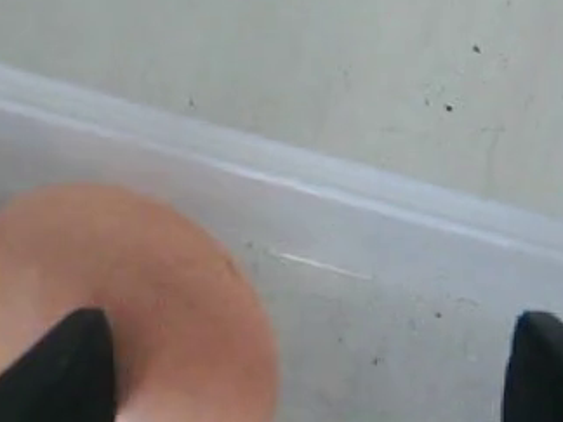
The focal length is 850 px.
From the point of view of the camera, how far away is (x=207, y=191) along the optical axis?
18.4 centimetres

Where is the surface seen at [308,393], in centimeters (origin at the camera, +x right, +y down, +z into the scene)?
(0.6, 3.7, 18.0)

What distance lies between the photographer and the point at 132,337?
0.14 meters

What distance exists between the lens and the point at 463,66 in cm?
19.5

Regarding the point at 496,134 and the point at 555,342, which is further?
the point at 496,134

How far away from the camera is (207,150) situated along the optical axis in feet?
0.61

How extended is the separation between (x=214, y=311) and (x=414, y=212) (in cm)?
6.3

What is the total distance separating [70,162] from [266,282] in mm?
48

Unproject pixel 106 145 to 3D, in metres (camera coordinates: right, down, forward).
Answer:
(-0.037, -0.014, 0.184)

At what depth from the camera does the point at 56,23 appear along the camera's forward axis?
0.19 metres

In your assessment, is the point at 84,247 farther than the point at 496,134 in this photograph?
No

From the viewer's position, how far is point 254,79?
19.0cm

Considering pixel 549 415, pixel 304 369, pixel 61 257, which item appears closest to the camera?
pixel 549 415

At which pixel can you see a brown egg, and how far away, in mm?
(150, 327), 137 mm

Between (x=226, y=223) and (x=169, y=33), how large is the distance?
0.04m

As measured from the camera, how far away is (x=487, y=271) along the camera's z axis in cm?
18.7

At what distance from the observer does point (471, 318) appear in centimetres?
18.5

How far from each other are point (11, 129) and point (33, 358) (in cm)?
9.2
